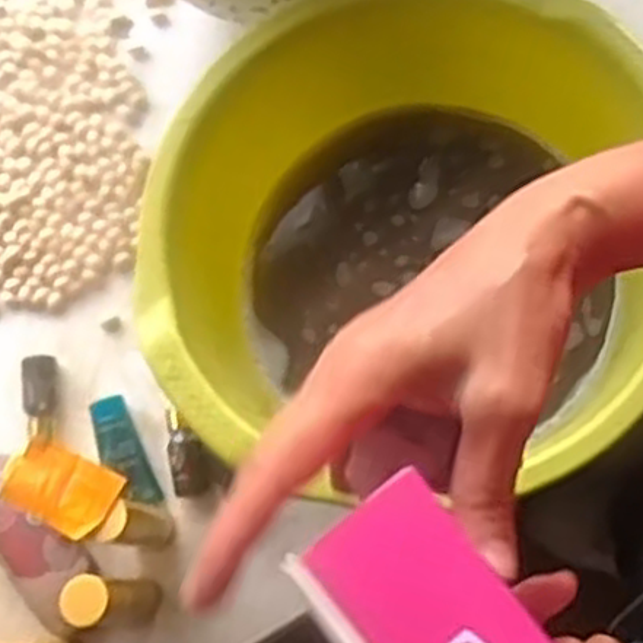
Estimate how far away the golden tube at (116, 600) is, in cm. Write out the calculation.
Opposite edges: (57, 609), (160, 588)
Real span ≈ 7.6 cm
Span in pixels = √((160 - 57)² + (609 - 588)²) = 105 px
Focal length ≈ 1020 px
Distance = focal length · real span / span in pixels = 1020 · 7.6 / 105 = 73.8 cm
